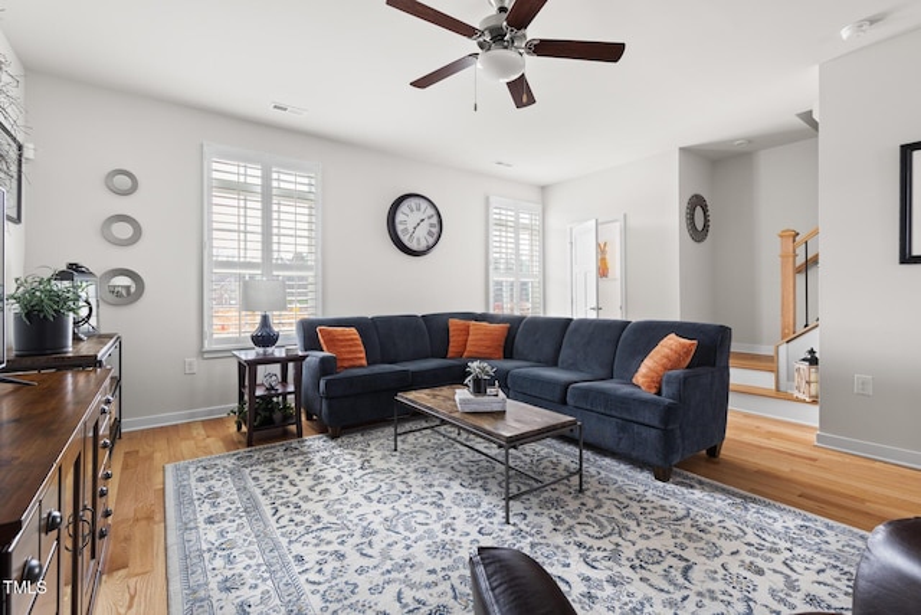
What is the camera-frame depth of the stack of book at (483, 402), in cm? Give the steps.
Opposite edges: (454, 400), (506, 402)
Actual size across the line of sight ≈ 30.8 cm
Apparent size = √((506 - 454)² + (402 - 400)²) = 52 px
Focal length ≈ 440 px
Depth = focal length · actual size / apparent size = 440 · 30.8 / 52 = 260.6 cm
